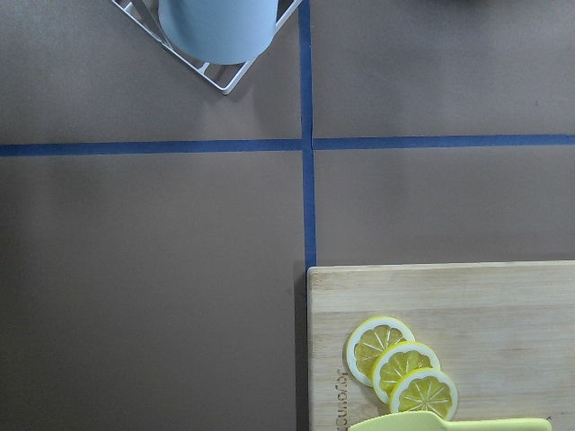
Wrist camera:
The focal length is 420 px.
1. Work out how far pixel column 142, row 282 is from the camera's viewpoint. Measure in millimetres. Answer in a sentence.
I'd estimate 351mm.
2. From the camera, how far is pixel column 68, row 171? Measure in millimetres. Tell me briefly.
About 347mm.
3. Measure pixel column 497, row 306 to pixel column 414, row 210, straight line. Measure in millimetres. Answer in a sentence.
My estimate is 106mm.
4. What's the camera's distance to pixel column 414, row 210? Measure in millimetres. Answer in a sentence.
The depth is 363mm.
